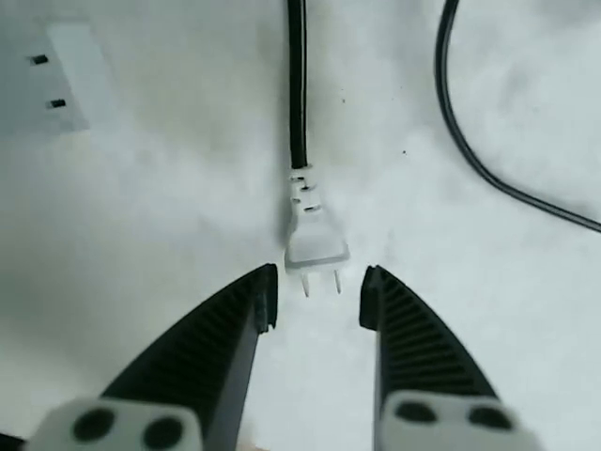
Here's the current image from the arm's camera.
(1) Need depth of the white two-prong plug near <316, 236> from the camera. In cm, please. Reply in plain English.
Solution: The white two-prong plug near <316, 236> sits about 15.6 cm away.
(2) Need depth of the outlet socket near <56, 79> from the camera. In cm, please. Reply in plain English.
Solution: The outlet socket near <56, 79> sits about 13.6 cm away.
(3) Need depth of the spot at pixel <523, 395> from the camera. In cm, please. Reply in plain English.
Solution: The spot at pixel <523, 395> sits about 19.4 cm away.
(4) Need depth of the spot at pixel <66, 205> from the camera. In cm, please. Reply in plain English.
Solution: The spot at pixel <66, 205> sits about 15.8 cm away.
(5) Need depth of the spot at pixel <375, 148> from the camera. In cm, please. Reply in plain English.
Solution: The spot at pixel <375, 148> sits about 14.3 cm away.
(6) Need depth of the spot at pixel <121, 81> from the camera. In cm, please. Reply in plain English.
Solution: The spot at pixel <121, 81> sits about 13.6 cm away.
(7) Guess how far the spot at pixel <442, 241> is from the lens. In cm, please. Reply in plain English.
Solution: Its depth is about 15.9 cm.
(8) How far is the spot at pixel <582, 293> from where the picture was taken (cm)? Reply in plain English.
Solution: The spot at pixel <582, 293> sits about 16.6 cm away.
